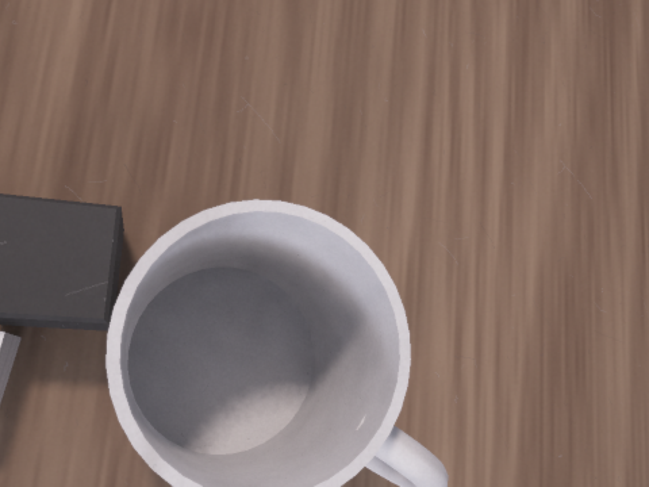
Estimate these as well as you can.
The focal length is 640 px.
Operator: In the actual world, the spot at 513,344 is how far from the cube seen at 50,263?
Robot: approximately 0.190 m
Operator: In the actual world, the spot at 621,451 is how far from the mug seen at 264,355?
Robot: approximately 0.168 m
Operator: In the actual world, the spot at 96,379 is how far from the spot at 176,475?
Robot: approximately 0.098 m
Operator: In the actual world, the spot at 544,414 is how far from the spot at 615,253?
Robot: approximately 0.087 m
Operator: Given the mug seen at 264,355 and the cube seen at 50,263, return the one closer to the camera.
Robot: the cube
Operator: The spot at 513,344 is how far from the camera?
Robot: approximately 0.279 m
Operator: Compute the depth of the spot at 544,414 in camera coordinates.
Robot: approximately 0.276 m
